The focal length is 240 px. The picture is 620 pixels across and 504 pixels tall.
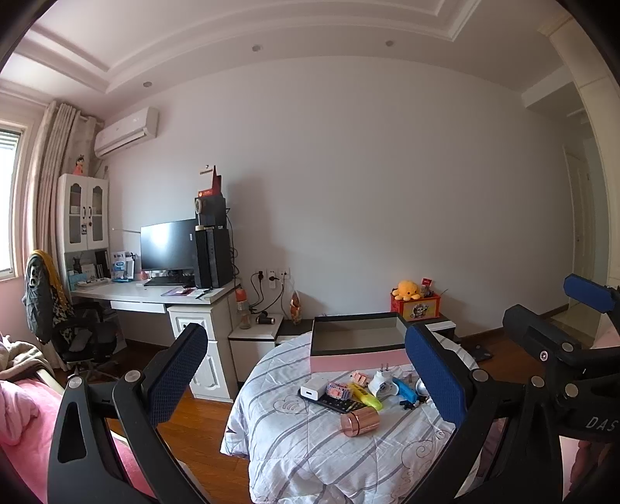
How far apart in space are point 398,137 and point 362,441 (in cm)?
186.2

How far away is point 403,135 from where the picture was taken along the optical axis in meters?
1.567

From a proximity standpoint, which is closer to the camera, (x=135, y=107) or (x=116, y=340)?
(x=116, y=340)

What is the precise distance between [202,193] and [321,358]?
131.6 centimetres

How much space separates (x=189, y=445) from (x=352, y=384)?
3.600 ft

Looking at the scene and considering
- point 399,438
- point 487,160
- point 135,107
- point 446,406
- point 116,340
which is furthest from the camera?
point 135,107

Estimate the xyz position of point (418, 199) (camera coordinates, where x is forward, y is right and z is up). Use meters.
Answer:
(1.599, 0.852, 0.413)

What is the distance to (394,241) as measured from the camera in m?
1.631

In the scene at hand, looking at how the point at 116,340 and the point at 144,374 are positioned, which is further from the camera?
the point at 116,340

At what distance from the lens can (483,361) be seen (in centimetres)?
131.6

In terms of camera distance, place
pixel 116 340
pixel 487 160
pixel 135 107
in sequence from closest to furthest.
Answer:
1. pixel 116 340
2. pixel 487 160
3. pixel 135 107

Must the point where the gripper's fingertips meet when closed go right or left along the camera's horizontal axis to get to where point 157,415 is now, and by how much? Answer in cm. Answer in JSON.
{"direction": "left", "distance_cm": 5.3}

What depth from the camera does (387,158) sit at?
1.591m

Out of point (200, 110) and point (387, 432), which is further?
point (200, 110)

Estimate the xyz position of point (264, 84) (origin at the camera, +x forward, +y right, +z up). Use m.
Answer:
(1.592, -0.327, 1.413)

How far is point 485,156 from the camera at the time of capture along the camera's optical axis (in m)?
1.525

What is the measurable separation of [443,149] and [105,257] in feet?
10.560

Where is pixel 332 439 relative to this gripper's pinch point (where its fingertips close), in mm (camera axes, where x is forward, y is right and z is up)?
(166, 45, -261)

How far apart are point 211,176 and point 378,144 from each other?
3.965 feet

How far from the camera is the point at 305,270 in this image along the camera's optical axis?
66.14 inches

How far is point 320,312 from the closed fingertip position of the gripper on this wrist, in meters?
1.618

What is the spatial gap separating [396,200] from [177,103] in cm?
209.5

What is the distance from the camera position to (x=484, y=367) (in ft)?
4.054

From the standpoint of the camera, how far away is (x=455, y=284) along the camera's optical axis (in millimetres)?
1624

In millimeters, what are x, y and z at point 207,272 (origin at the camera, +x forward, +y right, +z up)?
(1378, -593, -106)

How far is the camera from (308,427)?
1.094 feet

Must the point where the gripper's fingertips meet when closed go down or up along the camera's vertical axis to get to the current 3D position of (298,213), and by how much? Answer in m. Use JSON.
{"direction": "up", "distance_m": 0.325}
